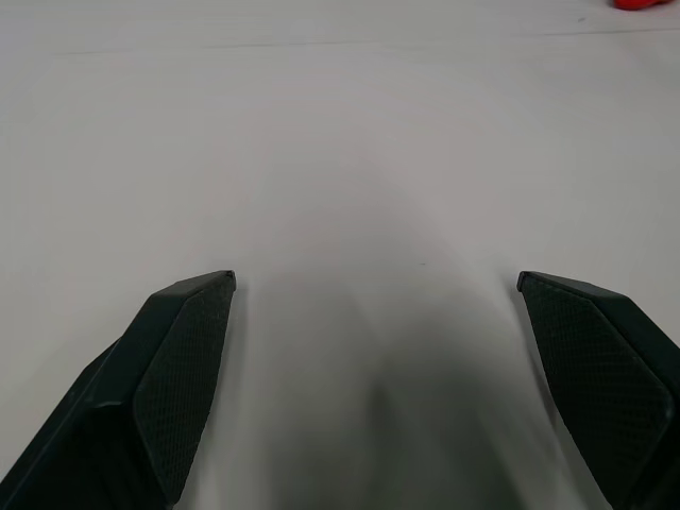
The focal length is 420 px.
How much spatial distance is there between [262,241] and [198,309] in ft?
0.151

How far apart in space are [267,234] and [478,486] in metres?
0.082

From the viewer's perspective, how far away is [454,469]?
8.2 centimetres

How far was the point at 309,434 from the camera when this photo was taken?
86 mm

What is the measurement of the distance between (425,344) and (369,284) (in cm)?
2.1

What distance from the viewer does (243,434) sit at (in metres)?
0.085

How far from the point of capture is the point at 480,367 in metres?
0.097

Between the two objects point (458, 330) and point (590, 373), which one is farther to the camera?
point (458, 330)

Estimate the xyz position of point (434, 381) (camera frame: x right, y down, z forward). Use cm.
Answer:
(2.1, 2.8, 9.4)

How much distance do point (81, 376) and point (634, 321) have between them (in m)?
0.087

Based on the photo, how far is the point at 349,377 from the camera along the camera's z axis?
0.094 m

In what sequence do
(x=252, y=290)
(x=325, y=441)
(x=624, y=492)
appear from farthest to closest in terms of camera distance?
(x=252, y=290) > (x=325, y=441) > (x=624, y=492)

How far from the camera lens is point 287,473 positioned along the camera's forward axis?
0.264 feet

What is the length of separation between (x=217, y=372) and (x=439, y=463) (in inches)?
1.87

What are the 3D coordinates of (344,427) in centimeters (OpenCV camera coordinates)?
(0.1, 3.6, 8.7)

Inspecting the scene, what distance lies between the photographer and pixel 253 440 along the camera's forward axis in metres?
0.084

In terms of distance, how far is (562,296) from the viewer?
8.2cm

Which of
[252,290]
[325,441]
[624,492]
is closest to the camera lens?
[624,492]

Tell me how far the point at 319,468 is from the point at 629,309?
0.063 meters

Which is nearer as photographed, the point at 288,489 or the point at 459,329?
the point at 288,489

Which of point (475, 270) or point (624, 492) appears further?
point (475, 270)

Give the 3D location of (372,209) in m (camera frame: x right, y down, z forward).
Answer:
(0.010, -0.014, 0.131)

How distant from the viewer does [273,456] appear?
0.271 feet
